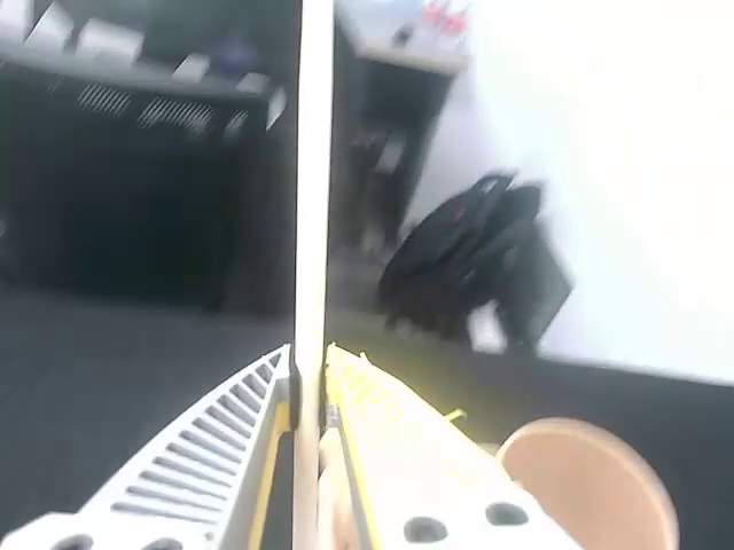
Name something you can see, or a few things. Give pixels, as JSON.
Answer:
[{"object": "held chopstick", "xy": [311, 172]}]

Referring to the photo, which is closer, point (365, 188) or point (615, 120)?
point (615, 120)

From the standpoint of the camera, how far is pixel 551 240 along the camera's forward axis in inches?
48.87

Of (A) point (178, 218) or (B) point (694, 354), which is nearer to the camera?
(A) point (178, 218)

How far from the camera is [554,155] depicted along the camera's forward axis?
1269 mm

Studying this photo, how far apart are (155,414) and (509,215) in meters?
1.05

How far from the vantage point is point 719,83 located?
0.86 metres

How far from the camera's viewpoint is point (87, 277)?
0.77m

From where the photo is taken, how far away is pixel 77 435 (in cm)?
39.7

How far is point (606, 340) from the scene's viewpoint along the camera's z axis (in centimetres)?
104.2

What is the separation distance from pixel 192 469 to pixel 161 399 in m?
0.39

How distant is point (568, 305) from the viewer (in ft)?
3.81

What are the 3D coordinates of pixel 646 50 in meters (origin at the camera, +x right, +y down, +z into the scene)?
(0.573, -0.427, 1.026)

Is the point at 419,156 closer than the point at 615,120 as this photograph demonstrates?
No

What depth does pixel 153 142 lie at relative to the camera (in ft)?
1.98

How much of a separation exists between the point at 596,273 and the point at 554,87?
1.635 ft

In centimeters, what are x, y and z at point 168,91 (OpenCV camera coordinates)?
(-19.8, -18.8, 55.7)

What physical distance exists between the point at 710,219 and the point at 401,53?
0.92 m
